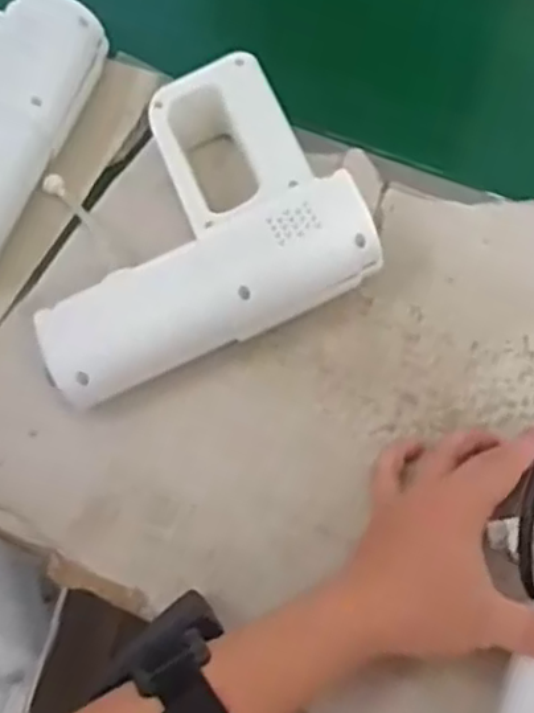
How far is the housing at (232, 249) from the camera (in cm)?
55.6
